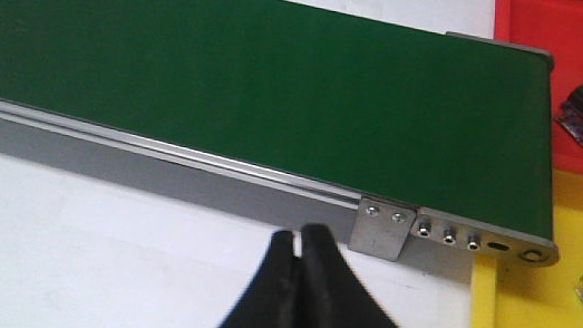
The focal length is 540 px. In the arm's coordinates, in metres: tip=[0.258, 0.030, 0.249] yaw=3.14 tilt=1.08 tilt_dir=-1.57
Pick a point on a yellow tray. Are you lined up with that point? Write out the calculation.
Yellow tray: at (566, 312)
Spot straight below the gripper: below the image
Error right in the image: about 0.163 m
Error up in the image: about 0.081 m
Image right, in the arm's axes = (cos(yaw), sin(yaw)) = (cos(3.14), sin(3.14)) = (-1.000, 0.002)
Image up, in the arm's axes = (-sin(yaw), cos(yaw)) = (-0.002, -1.000)
Move = error right * image right + error up * image up = 0.163 * (-1.000, 0.002) + 0.081 * (-0.002, -1.000) = (-0.163, -0.081) m
New position = tip + move = (0.258, 0.030) + (-0.163, -0.081) = (0.095, -0.051) m
Distance to move = sqrt((-0.163)^2 + (-0.081)^2) = 0.182 m
Lined up (within 0.02 m)? 0.182 >= 0.02, so no
